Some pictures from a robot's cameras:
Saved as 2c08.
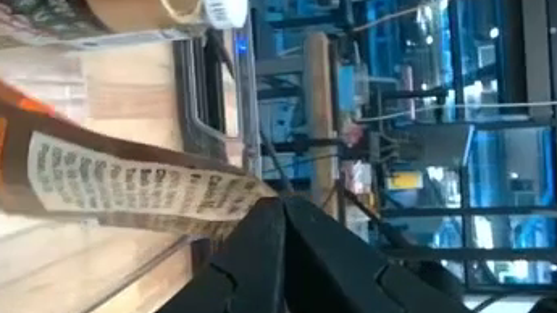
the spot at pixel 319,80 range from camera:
1.71 m
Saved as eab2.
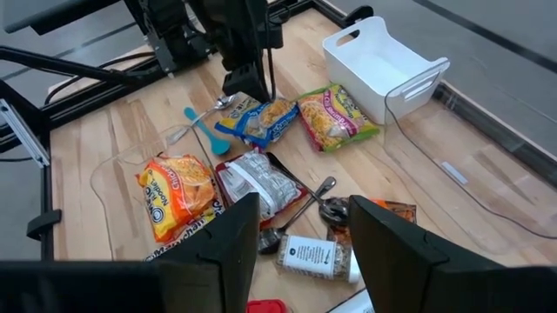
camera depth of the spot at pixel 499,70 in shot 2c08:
4.15 m
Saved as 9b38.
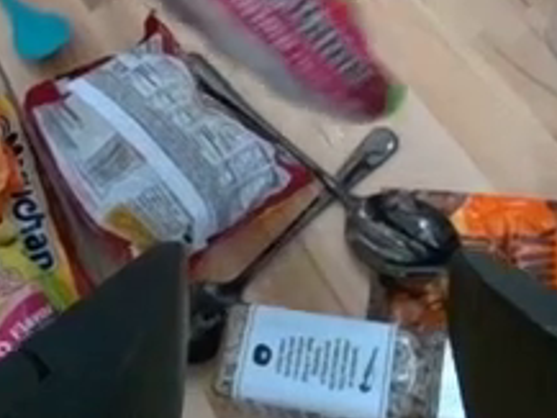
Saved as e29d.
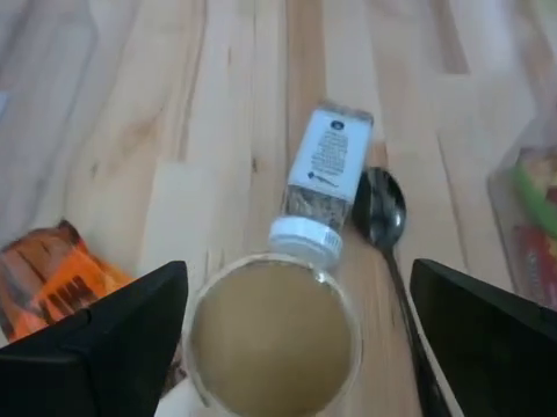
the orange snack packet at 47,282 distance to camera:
0.21 m
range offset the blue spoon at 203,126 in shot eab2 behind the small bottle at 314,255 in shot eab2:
0.22 m
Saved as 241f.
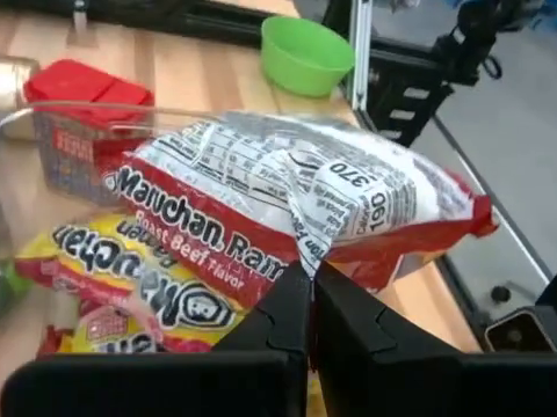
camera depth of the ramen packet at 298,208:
0.11 m
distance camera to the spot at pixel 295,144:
0.13 m
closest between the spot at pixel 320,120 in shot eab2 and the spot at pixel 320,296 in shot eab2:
the spot at pixel 320,296 in shot eab2
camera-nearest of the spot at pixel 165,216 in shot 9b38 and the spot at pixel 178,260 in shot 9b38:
the spot at pixel 178,260 in shot 9b38
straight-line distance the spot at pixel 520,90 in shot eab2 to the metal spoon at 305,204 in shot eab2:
1.80 m
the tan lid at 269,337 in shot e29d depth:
0.12 m
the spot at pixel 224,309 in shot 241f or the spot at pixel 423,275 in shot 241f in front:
the spot at pixel 224,309 in shot 241f
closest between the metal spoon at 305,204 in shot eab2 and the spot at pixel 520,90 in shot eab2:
the metal spoon at 305,204 in shot eab2
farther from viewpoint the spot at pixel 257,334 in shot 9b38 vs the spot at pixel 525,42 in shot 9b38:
the spot at pixel 525,42 in shot 9b38
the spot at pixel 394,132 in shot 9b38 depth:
0.45 m
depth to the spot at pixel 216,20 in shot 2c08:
0.25 m
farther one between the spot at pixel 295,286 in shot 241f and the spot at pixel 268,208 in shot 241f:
the spot at pixel 268,208 in shot 241f
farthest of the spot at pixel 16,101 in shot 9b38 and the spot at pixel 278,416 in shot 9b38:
the spot at pixel 16,101 in shot 9b38
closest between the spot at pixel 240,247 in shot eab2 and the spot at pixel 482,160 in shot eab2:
the spot at pixel 240,247 in shot eab2
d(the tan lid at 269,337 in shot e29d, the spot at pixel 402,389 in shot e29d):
0.14 m
